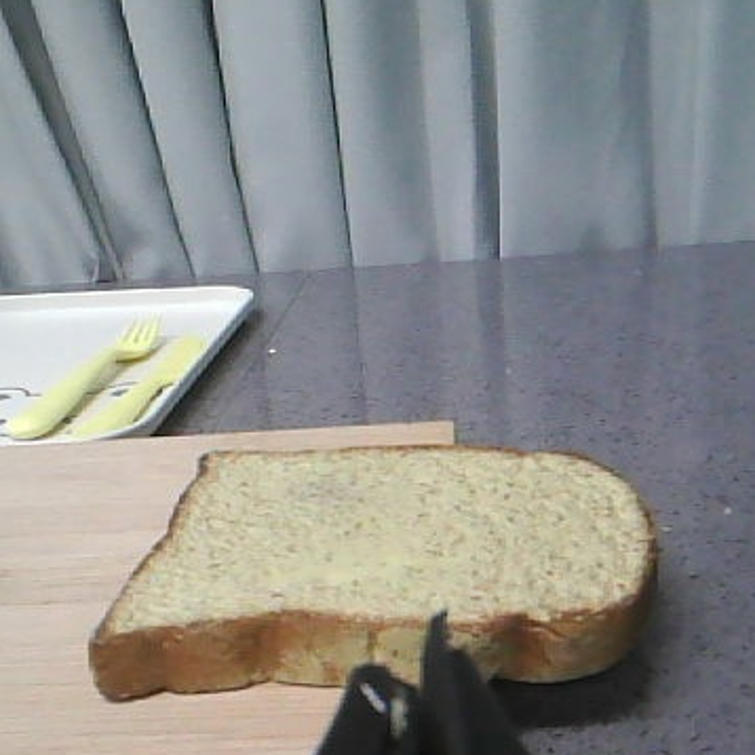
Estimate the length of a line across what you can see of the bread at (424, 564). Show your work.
Actual span ≈ 13.9 cm
Edge pixels: (132, 577), (655, 554)
Apparent span = √((655 − 132)² + (577 − 554)²) = 524 px
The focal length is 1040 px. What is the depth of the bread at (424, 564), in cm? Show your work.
Depth = focal length × actual span ÷ apparent span = 1040 × 13.9 ÷ 524 = 27.6 cm
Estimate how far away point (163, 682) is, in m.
0.258
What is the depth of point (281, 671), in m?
0.257
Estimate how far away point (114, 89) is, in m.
0.723
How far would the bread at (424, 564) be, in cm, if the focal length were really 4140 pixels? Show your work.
Depth = focal length × actual span ÷ apparent span = 4140 × 13.9 ÷ 524 = 109.8 cm
